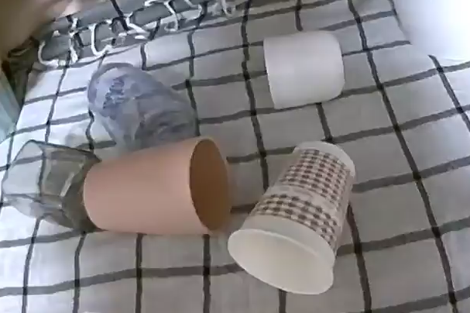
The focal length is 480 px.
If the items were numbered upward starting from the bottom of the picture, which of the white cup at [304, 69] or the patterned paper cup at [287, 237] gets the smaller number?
The patterned paper cup
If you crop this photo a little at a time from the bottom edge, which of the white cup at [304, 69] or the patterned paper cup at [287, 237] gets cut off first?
The patterned paper cup
